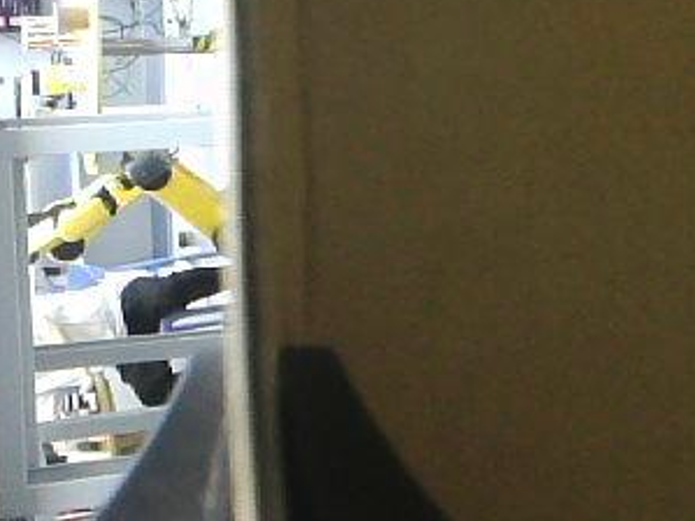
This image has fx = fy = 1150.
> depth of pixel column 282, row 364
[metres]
0.113 m.
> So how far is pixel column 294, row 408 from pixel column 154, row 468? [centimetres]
1.5 cm.
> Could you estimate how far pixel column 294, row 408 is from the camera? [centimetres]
10.3 cm.
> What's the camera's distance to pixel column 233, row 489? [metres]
0.092 m.
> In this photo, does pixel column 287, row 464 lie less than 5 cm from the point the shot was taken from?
No.
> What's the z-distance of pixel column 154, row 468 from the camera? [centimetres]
9.2 cm.
